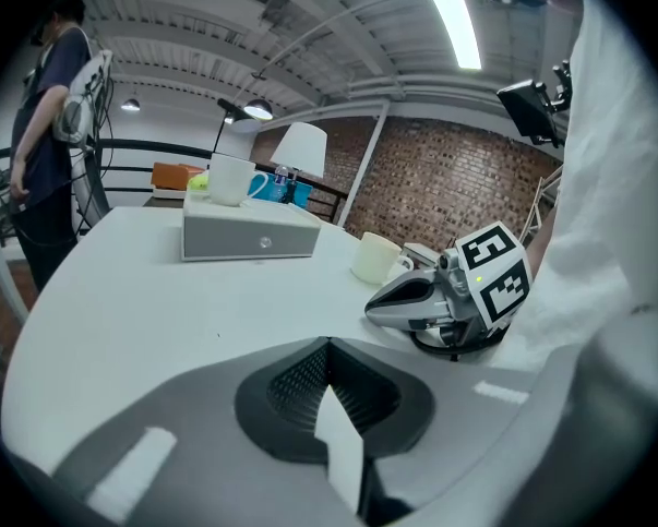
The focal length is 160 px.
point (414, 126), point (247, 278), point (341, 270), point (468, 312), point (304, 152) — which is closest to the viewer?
point (468, 312)

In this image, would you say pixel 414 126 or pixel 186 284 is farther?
pixel 414 126

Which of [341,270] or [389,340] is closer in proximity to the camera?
[389,340]

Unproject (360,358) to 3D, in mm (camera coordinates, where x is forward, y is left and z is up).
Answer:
(79, -16, -50)

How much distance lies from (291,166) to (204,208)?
0.448 metres

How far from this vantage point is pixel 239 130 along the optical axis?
62.8 cm

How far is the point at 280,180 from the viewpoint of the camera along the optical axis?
0.676 metres

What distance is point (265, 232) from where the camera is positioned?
0.256 meters

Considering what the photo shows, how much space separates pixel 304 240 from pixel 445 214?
2200mm

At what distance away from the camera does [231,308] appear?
16.3 centimetres

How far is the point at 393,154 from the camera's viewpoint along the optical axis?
214.0 cm

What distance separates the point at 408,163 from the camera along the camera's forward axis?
6.601 ft

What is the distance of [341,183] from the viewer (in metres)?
2.862

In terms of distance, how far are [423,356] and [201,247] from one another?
341 millimetres

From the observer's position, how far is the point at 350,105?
2.401m

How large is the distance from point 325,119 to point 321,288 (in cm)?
429.0

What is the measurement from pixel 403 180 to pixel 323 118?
2.629 m

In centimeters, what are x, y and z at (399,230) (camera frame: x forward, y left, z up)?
(223.1, -102.3, 46.8)

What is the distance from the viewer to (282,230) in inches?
10.81

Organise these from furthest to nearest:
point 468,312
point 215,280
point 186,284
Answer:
point 215,280 → point 186,284 → point 468,312

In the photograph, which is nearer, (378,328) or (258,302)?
(258,302)

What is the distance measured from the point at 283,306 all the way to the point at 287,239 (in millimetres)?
136

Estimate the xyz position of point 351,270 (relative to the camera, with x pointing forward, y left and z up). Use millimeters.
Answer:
(366, -51, -15)
